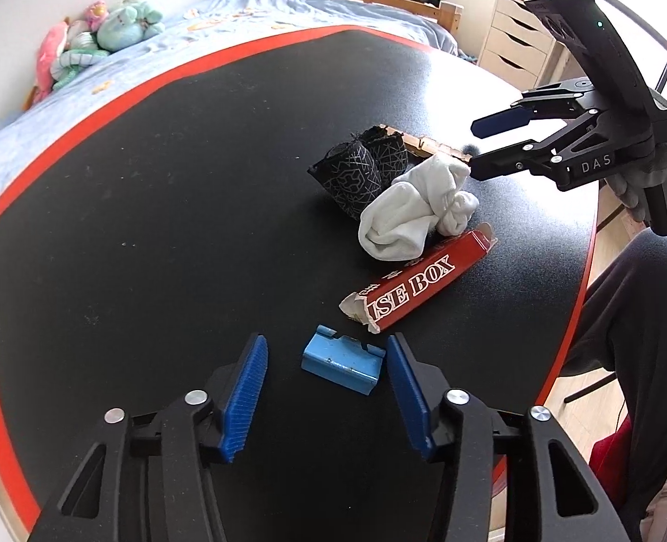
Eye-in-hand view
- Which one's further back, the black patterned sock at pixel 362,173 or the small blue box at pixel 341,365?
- the black patterned sock
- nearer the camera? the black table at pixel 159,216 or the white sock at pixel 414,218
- the white sock
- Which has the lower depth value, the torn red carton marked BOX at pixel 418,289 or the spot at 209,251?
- the torn red carton marked BOX at pixel 418,289
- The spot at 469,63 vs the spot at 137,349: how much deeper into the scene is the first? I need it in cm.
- roughly 23.2 cm
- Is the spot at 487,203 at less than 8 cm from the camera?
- no
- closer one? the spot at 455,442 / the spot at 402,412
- the spot at 455,442
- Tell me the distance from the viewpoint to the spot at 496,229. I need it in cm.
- roughly 16.9 cm
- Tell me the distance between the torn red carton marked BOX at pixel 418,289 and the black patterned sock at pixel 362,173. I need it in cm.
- roughly 6.4 cm
